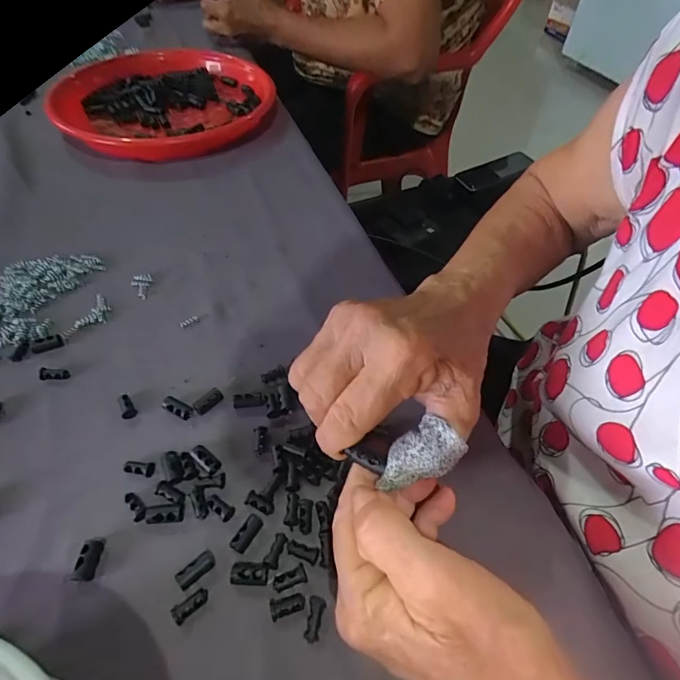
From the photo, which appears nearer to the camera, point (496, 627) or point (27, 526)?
point (496, 627)

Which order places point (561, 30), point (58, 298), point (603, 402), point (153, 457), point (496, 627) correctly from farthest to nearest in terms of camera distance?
point (561, 30) > point (58, 298) > point (153, 457) > point (603, 402) > point (496, 627)

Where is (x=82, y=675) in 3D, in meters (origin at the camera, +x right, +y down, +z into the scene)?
(-0.116, 0.151, 0.194)

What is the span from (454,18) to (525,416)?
632 millimetres

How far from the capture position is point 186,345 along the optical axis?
31.0 centimetres

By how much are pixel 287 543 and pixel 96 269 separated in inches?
10.57

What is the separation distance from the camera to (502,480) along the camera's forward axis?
10.41 inches

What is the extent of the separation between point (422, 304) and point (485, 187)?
0.508 meters

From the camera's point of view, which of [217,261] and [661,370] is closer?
[661,370]

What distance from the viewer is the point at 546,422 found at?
0.301 metres

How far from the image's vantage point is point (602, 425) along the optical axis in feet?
0.737

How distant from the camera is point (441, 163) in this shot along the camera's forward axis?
2.970ft

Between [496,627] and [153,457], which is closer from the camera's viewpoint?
[496,627]

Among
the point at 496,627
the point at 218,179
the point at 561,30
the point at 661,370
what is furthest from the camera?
the point at 561,30

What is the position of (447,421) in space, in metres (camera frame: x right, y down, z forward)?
(0.049, 0.038, 0.198)

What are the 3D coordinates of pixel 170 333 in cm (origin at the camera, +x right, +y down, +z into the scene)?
(-12.5, -0.5, 31.6)

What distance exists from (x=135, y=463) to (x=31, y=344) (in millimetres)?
128

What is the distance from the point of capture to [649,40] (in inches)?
59.99

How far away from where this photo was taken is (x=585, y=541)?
241 mm

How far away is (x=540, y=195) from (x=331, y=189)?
190mm

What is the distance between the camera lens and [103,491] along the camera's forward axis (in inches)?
9.54

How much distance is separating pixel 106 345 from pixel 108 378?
30 millimetres

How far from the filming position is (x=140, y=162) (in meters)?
0.449
